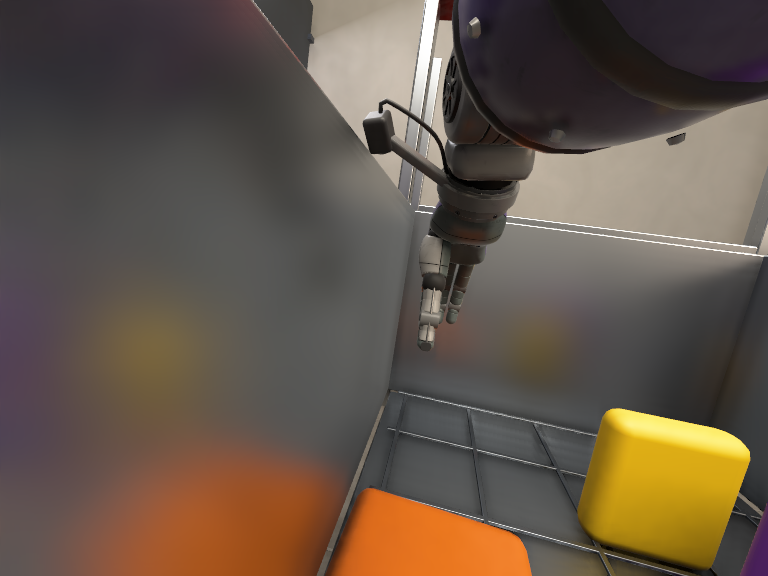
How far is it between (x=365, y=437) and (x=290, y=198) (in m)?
0.46

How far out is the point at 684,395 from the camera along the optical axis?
637 millimetres

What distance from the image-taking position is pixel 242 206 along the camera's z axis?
0.11 m

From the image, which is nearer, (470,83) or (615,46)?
(615,46)

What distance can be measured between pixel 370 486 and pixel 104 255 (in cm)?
47.4

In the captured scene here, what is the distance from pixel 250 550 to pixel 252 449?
0.06 m

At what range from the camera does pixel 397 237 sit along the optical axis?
0.48 m

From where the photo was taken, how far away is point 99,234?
0.215 ft

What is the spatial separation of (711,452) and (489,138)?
0.45 metres

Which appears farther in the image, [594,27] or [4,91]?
[594,27]

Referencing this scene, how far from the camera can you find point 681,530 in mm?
380

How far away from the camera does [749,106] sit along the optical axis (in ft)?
5.77

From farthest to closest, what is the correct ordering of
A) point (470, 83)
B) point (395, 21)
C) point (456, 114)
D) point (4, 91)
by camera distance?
point (395, 21), point (456, 114), point (470, 83), point (4, 91)

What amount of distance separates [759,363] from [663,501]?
1.294 feet

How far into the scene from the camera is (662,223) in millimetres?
1907

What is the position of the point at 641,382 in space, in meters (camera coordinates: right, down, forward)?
(0.528, 0.194, 0.649)

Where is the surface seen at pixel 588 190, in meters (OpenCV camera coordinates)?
(1.265, -0.603, 1.956)

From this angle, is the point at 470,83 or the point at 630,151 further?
the point at 630,151

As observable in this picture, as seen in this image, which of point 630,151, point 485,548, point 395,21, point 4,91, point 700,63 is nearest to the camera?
point 4,91

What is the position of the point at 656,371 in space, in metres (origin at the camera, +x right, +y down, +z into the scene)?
(0.552, 0.169, 0.641)

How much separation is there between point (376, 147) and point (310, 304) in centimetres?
12.9

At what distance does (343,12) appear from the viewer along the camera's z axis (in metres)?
2.08

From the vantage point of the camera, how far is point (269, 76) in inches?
4.40
